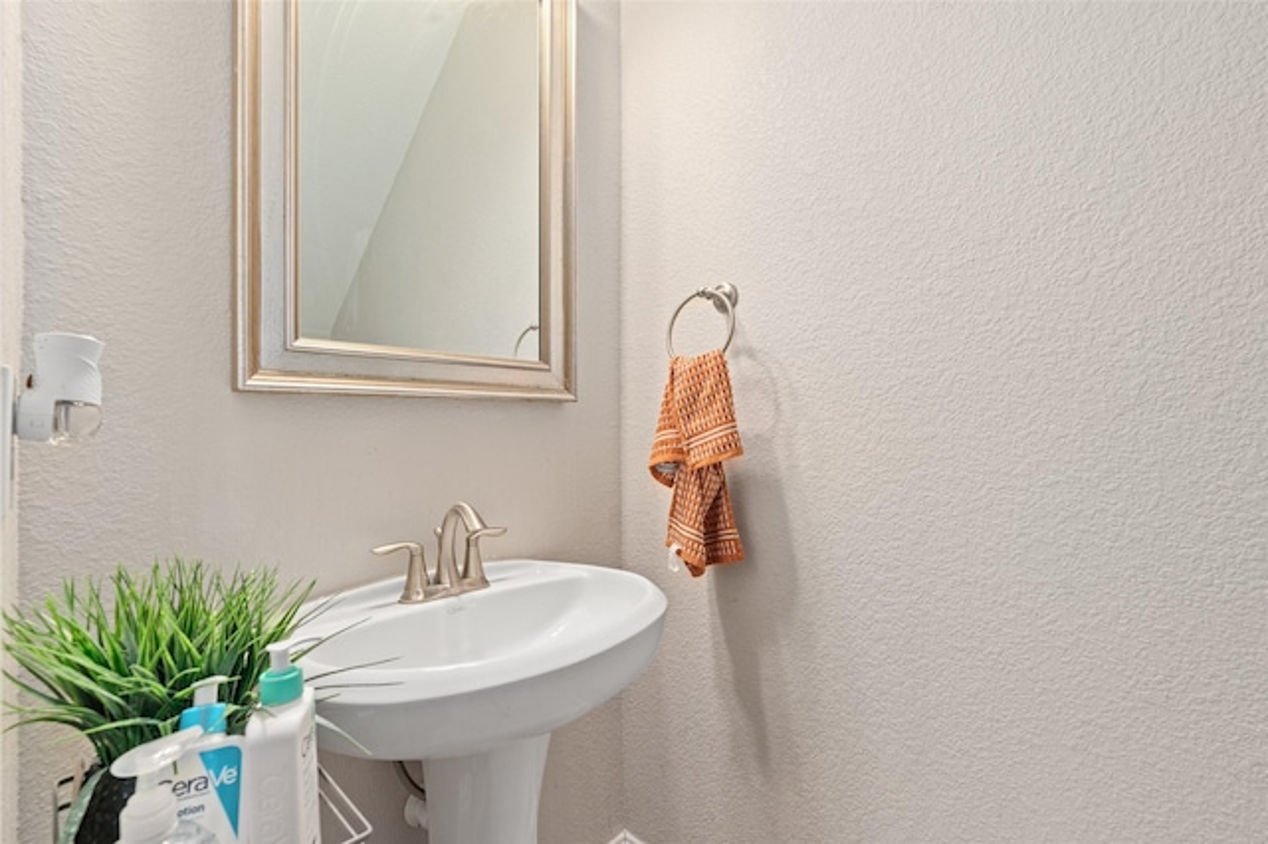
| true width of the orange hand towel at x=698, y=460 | 15.6 cm |
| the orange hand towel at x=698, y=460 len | 36.1 cm |
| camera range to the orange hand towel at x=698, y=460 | 119.8 cm |
